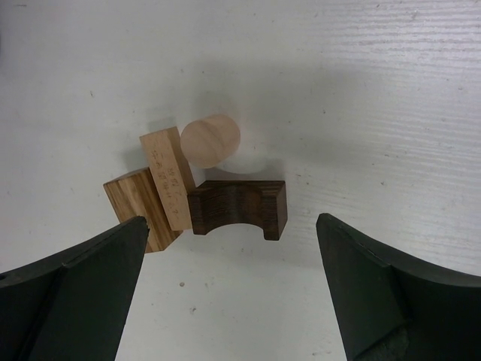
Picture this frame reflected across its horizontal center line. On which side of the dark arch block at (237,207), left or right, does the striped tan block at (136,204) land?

Left.

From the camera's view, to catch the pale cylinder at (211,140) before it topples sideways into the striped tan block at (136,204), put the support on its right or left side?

Left.

